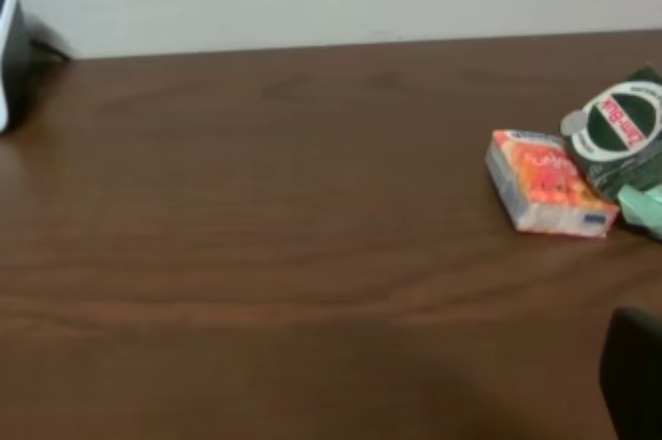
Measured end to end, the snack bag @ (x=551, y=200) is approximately 79 mm.
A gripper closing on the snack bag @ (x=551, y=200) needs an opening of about 47 mm.
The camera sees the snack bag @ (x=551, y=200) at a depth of 352 mm.
